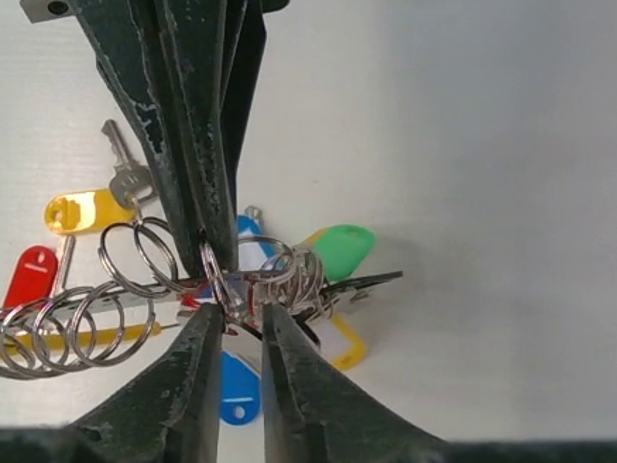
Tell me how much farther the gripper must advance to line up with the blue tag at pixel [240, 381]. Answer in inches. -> 2.1 in.
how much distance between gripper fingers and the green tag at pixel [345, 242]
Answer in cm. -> 15.6 cm.
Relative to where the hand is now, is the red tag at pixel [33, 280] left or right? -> Left.
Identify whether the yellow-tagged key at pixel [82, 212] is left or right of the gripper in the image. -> Left.
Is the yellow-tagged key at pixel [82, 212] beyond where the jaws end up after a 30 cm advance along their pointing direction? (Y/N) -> N.
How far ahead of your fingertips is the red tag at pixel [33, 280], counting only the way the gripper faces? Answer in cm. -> 10.5 cm.
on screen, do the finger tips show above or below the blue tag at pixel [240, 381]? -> Above.
